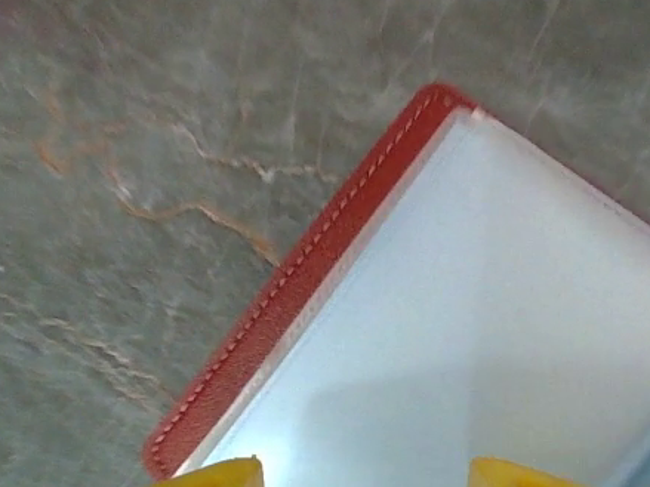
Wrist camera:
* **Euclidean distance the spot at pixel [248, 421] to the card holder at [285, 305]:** 2.5 cm
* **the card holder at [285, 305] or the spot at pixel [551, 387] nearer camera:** the spot at pixel [551, 387]
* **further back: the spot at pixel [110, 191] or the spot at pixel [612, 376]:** the spot at pixel [110, 191]
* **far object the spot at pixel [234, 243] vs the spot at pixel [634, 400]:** the spot at pixel [234, 243]
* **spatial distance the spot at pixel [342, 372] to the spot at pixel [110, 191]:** 7.9 cm
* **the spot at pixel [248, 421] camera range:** 12.0 cm
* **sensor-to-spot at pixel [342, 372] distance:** 11.3 cm
